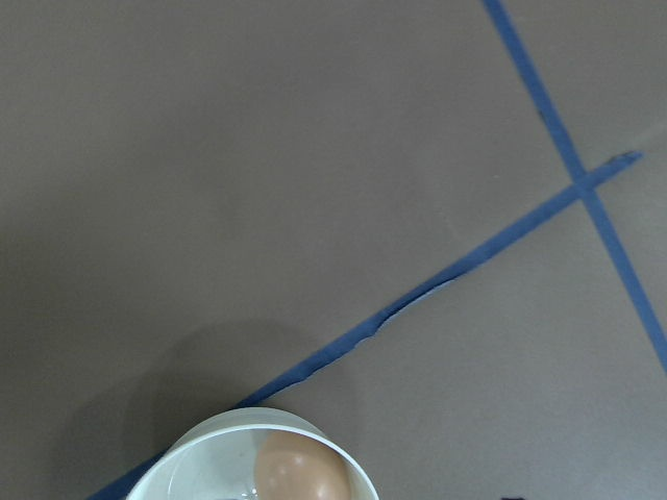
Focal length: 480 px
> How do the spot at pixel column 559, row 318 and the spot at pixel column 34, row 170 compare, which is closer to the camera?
the spot at pixel column 34, row 170
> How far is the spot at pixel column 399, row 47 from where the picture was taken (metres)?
0.248 metres
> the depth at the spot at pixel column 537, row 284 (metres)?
0.275 metres
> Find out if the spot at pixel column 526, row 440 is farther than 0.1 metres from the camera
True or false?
true
